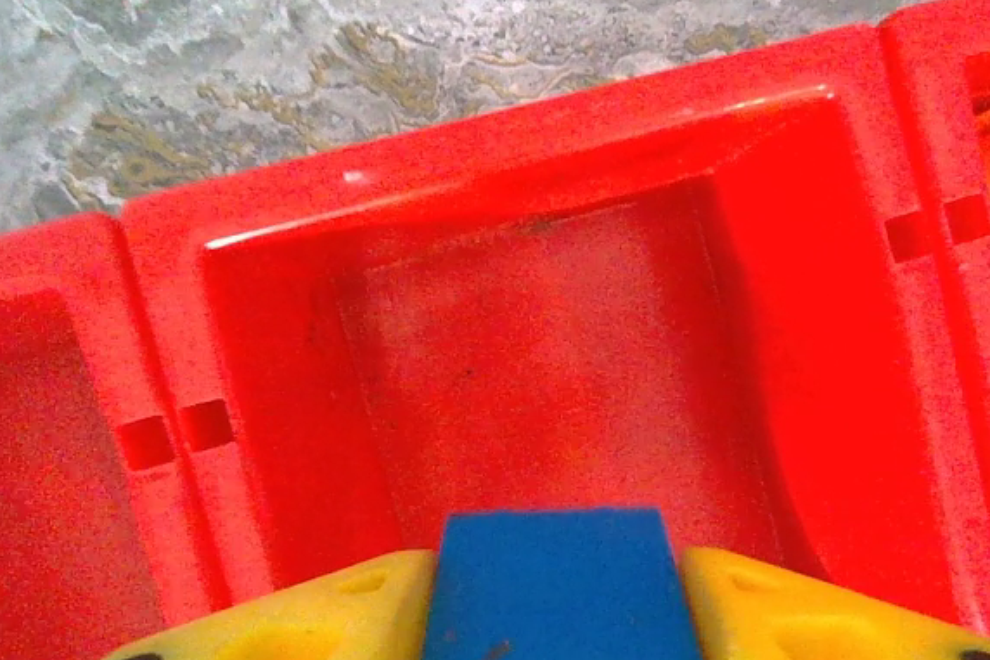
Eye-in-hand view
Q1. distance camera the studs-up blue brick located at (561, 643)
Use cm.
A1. 7

